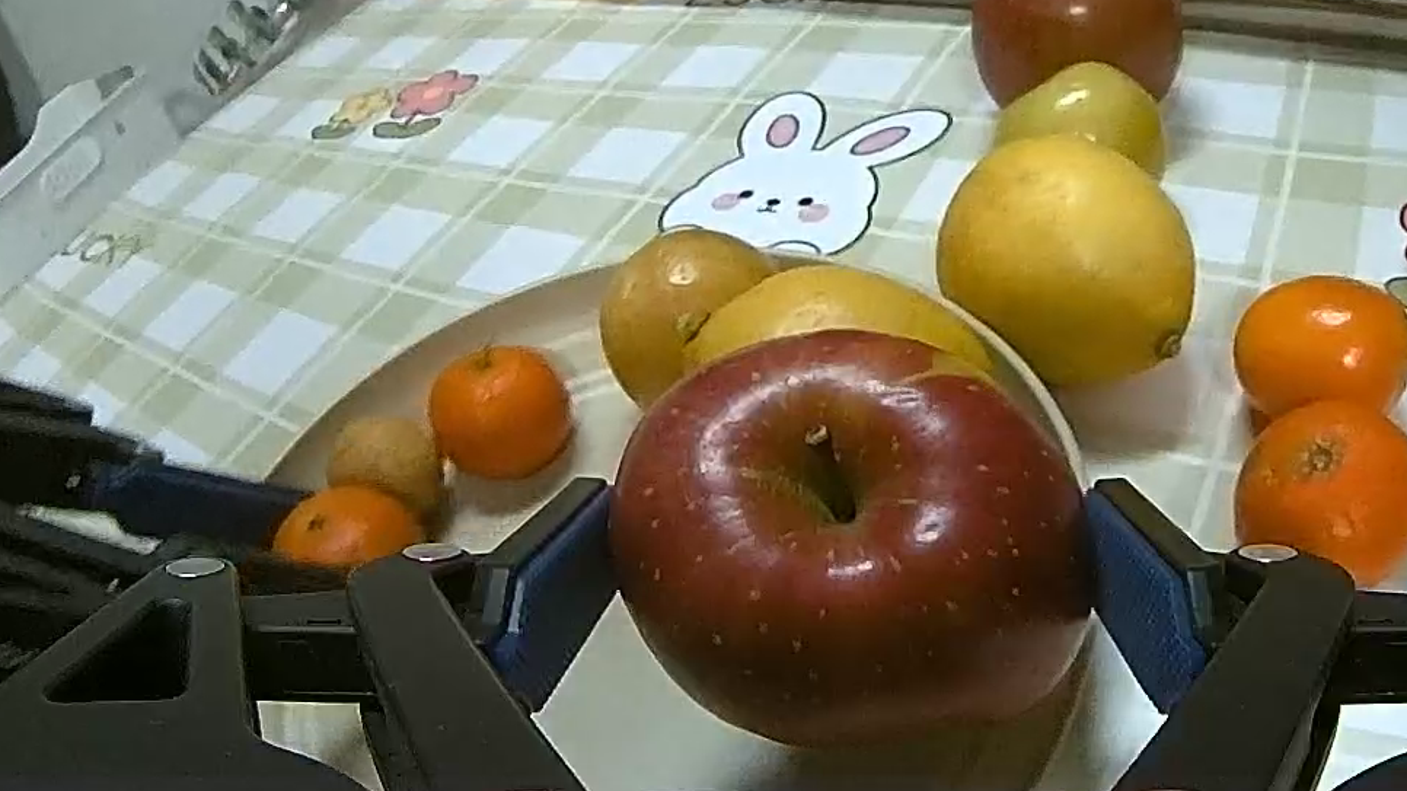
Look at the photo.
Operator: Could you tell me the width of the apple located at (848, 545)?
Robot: 5.8 cm.
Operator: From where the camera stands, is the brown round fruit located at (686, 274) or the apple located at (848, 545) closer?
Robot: The apple.
